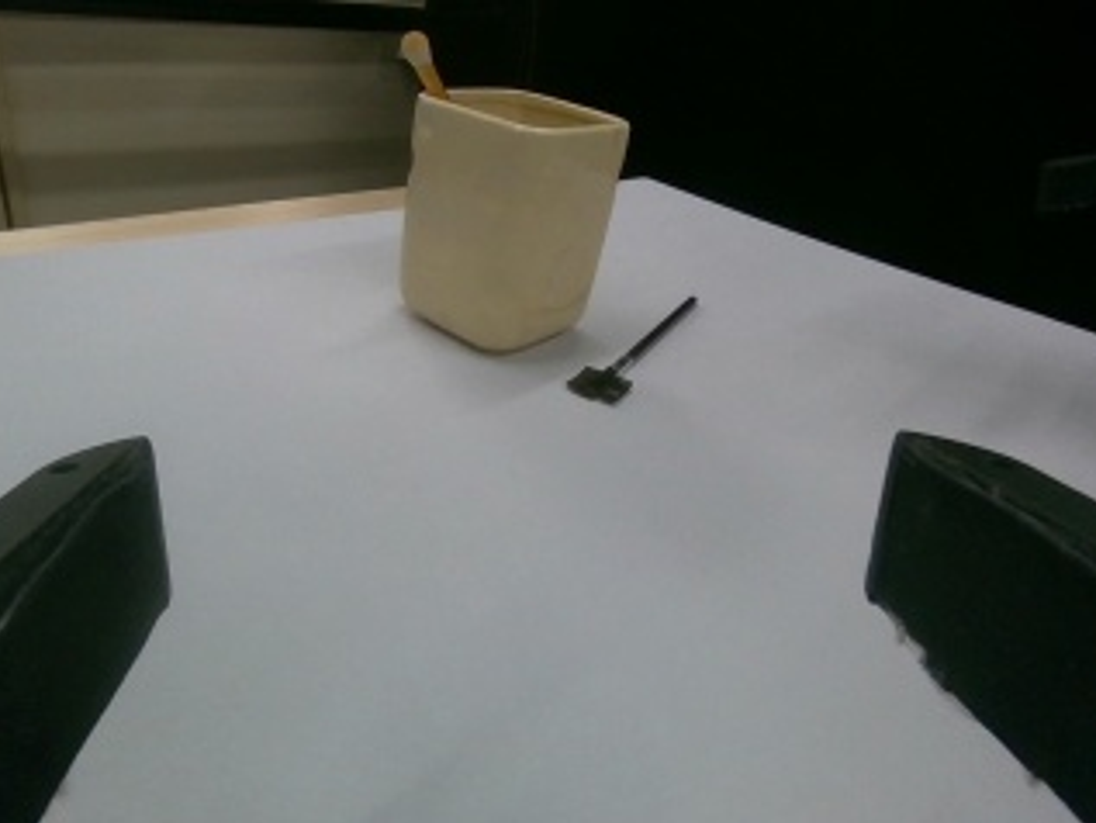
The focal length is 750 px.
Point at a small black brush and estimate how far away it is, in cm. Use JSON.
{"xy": [634, 354], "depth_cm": 39.3}
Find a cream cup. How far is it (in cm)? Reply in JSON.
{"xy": [506, 216], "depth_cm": 33.3}
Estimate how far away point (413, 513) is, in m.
0.266
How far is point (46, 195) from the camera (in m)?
1.425
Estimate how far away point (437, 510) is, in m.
0.269
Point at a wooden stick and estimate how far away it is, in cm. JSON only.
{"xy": [423, 60], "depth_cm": 34.5}
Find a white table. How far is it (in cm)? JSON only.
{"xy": [281, 451], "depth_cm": 28.6}
